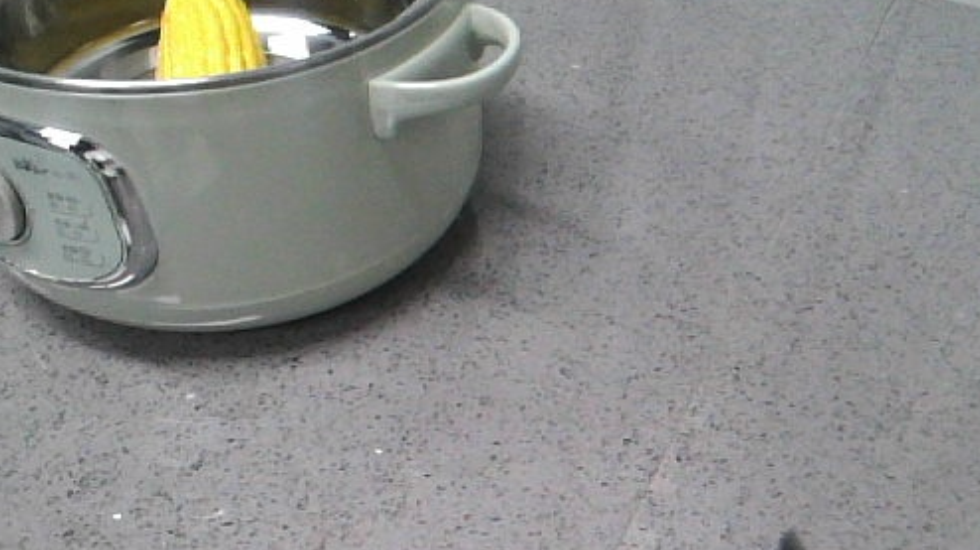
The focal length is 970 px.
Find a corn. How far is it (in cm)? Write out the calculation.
Location: (209, 36)
Edges: (161, 25), (248, 19)
Size in the image = sqrt((248 - 161)**2 + (25 - 19)**2) = 87 px
True size ~ 4.0 cm
Distance from the camera = focal length * true size / size in the image = 970 * 4.0 / 87 = 44.6 cm
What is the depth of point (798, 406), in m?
0.420
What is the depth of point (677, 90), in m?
0.586
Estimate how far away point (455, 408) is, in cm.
41.5
